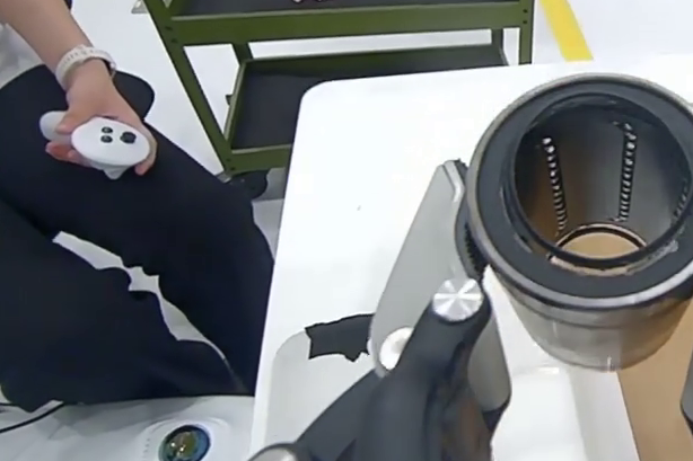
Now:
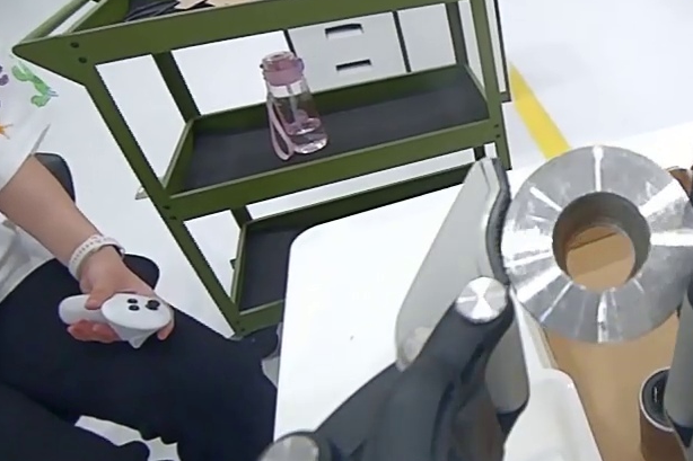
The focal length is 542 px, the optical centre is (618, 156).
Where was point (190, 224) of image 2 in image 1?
[189, 51]
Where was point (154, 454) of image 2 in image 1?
[134, 283]
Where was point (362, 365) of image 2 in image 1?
[366, 238]
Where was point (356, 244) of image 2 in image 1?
[370, 108]
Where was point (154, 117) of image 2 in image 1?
out of view
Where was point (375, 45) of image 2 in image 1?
out of view
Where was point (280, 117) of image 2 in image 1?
out of view
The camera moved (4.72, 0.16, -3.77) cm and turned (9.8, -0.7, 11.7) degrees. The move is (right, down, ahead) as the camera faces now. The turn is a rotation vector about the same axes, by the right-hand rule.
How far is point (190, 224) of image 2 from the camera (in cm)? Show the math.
In image 1: (189, 51)
Lens distortion: too large to triangulate
Estimated depth ≈ 157.2 cm
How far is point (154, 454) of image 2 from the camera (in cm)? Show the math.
In image 1: (134, 283)
Lens distortion: too large to triangulate
Estimated depth ≈ 64.2 cm
